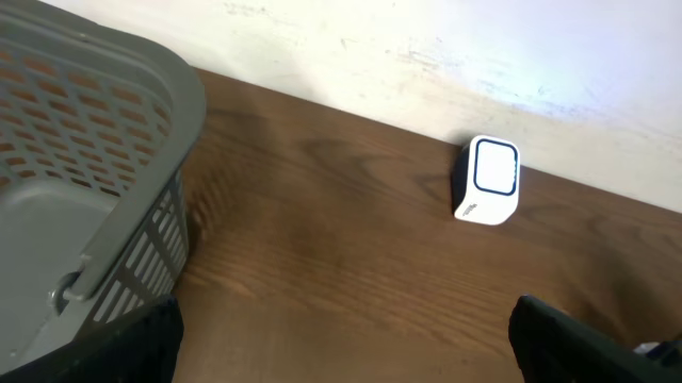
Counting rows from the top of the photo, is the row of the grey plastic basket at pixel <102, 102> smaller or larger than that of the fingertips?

smaller

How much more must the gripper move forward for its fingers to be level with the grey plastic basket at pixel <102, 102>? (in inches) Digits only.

10.2

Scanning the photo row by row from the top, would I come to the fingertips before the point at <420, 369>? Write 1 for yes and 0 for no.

1

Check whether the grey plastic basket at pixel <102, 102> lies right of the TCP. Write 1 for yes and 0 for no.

0

